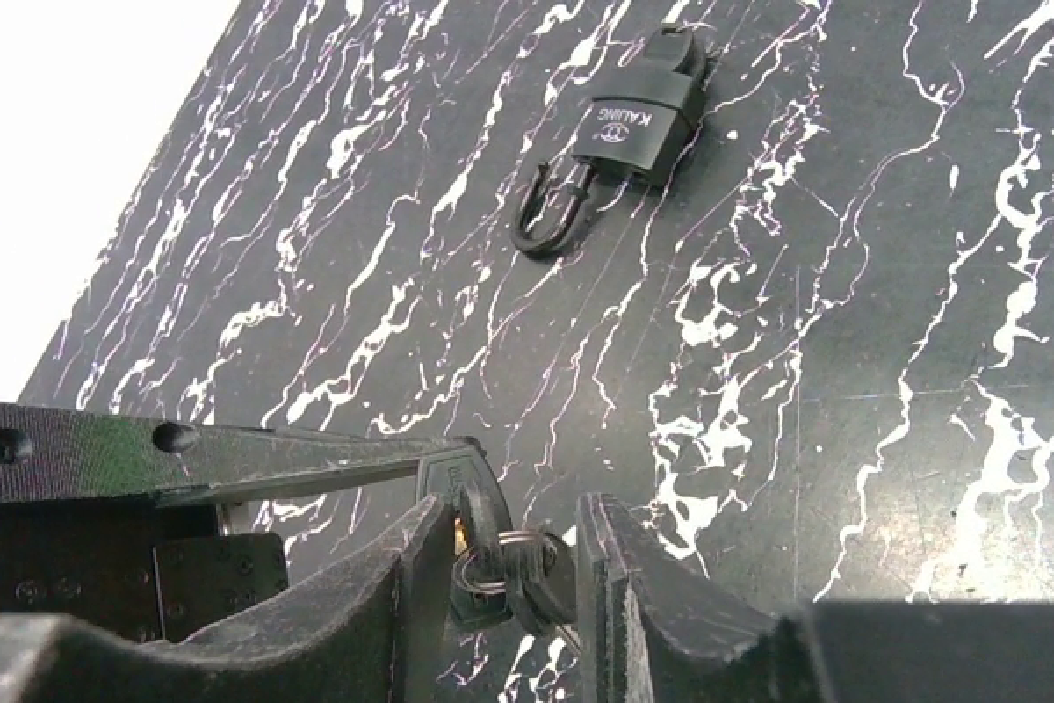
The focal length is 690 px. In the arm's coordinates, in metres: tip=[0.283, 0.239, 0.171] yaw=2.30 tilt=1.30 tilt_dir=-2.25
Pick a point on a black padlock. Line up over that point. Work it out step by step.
Black padlock: pixel (649, 104)
Spot straight below the gripper: (718, 593)
Offset right in the image ≈ 0.000 m
Offset up in the image ≈ 0.224 m
Image right, in the arm's axes = (cos(yaw), sin(yaw)) = (cos(2.30), sin(2.30)) = (-0.666, 0.746)
Image up, in the arm's axes = (-sin(yaw), cos(yaw)) = (-0.746, -0.666)
Move = offset right × image right + offset up × image up = 0.000 × (-0.666, 0.746) + 0.224 × (-0.746, -0.666) = (-0.167, -0.149) m
Goal = tip + move = (0.283, 0.239) + (-0.167, -0.149) = (0.116, 0.090) m
Distance to move = √((-0.167)² + (-0.149)²) = 0.224 m
Lined up already (within 0.02 m)? 0.224 ≥ 0.02, so no
